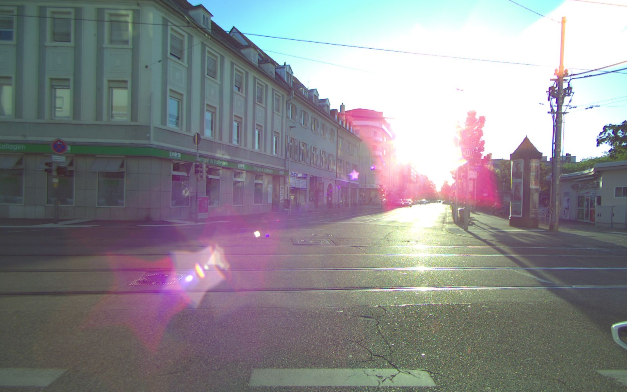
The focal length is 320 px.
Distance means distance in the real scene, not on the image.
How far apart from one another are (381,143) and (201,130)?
200 feet

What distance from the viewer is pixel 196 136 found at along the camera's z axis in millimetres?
17154

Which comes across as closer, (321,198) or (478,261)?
(478,261)

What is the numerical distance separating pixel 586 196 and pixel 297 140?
2548 centimetres

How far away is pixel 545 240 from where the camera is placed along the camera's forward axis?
1094 cm

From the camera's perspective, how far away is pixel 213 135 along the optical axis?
2155cm

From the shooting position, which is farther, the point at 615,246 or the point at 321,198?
the point at 321,198

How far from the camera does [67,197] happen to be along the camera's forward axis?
16.6 metres

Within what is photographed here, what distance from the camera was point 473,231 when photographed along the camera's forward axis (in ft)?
46.9

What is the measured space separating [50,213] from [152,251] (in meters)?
13.6

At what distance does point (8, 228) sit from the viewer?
37.7 feet

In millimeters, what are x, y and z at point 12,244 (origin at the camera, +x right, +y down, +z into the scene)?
(-7483, 1096, 7925)

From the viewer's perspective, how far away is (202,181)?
20.5 m

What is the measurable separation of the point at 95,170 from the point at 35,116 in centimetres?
390

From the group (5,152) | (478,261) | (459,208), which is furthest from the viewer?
(459,208)

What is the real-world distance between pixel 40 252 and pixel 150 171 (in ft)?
35.1

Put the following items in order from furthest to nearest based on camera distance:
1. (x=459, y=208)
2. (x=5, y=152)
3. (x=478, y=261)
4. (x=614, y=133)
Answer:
(x=614, y=133)
(x=459, y=208)
(x=5, y=152)
(x=478, y=261)

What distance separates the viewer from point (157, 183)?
17277mm

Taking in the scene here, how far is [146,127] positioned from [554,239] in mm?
18642

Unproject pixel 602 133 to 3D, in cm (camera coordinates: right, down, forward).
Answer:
(3135, -681, 3510)

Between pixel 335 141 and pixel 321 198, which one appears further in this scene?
pixel 335 141

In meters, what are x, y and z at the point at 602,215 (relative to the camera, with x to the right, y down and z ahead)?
(18.54, 1.08, 20.77)

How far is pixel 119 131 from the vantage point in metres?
16.6
